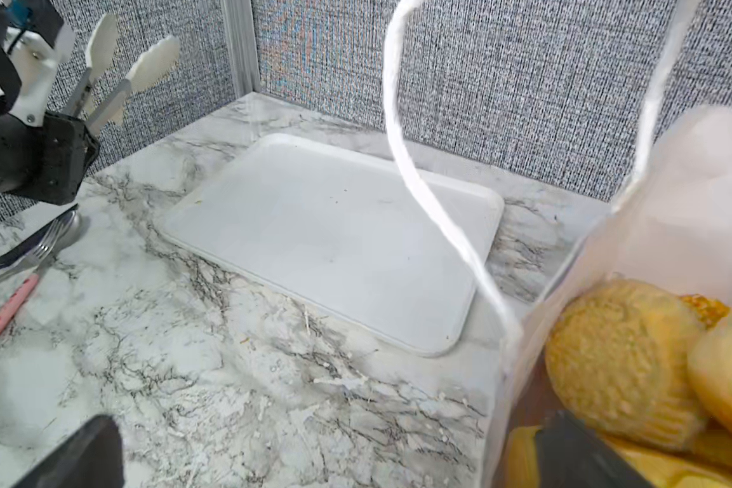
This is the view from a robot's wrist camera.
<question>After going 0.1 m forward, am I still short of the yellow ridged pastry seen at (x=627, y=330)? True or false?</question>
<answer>False</answer>
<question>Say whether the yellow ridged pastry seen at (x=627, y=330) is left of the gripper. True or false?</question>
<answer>False</answer>
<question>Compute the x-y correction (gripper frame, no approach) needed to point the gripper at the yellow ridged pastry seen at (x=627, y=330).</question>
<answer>Right by 0.126 m, down by 0.038 m</answer>
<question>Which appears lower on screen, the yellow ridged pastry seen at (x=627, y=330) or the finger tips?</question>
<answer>The finger tips</answer>
